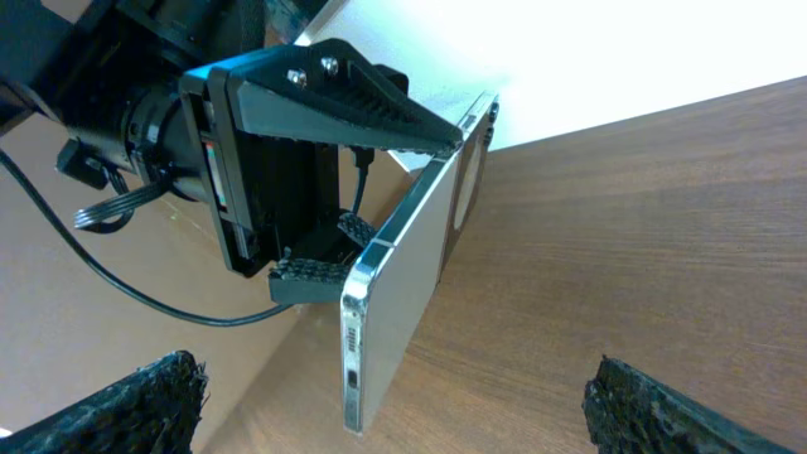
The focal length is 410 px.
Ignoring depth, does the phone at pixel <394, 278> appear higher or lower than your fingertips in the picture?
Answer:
higher
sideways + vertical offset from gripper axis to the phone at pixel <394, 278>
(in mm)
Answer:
2 to the left, 9 up
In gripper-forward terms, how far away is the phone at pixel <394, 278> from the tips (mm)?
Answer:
28
